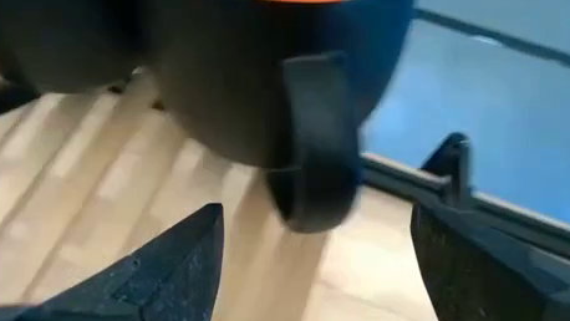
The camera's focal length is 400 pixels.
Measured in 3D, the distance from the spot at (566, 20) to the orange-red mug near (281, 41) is 190.0 cm.
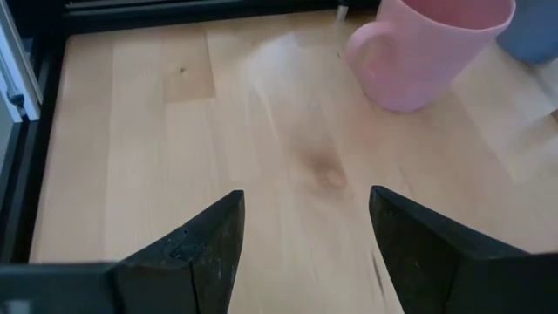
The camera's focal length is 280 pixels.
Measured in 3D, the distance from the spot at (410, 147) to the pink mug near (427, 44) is 9.1 cm.
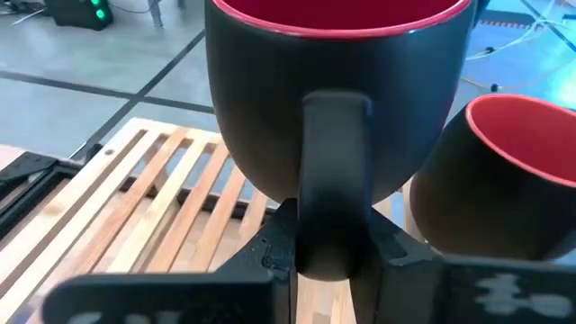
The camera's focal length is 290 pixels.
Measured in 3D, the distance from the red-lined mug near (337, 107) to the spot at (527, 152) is 19.8 cm.
